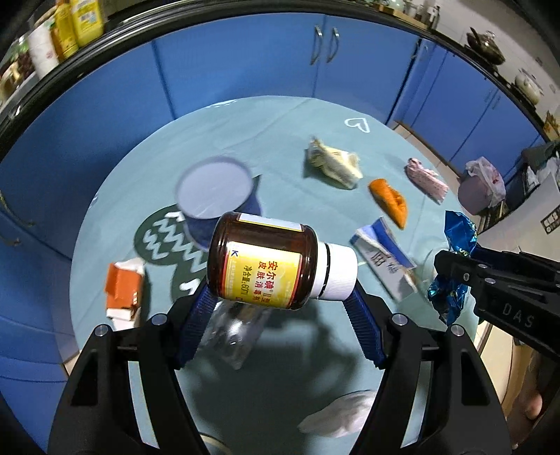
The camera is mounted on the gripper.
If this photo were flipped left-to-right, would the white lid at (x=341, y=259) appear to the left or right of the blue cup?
Left
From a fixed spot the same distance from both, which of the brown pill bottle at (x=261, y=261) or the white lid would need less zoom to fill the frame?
The brown pill bottle
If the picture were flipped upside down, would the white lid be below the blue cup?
No
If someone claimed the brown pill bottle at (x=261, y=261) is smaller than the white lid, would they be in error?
Yes
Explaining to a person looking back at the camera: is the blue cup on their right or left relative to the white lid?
Right
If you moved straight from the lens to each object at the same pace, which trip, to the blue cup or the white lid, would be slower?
The blue cup
